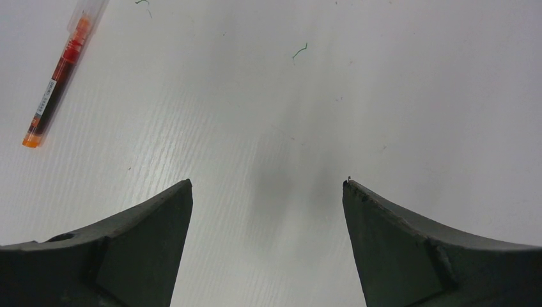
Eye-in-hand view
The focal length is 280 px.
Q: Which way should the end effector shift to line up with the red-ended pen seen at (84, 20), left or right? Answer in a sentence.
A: The side of the gripper that the red-ended pen seen at (84, 20) is on is the left.
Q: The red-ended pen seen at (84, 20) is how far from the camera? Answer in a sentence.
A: The z-distance from the camera to the red-ended pen seen at (84, 20) is 22.2 centimeters.
